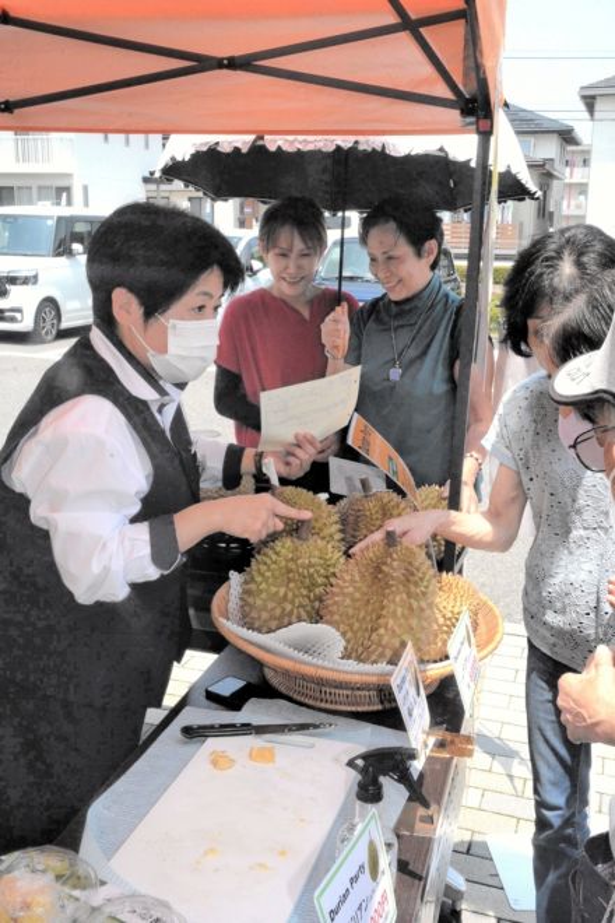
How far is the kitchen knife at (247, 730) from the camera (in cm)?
122.0
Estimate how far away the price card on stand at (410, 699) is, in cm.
116.9
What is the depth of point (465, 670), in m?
1.312
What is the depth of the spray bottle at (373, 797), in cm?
105.9
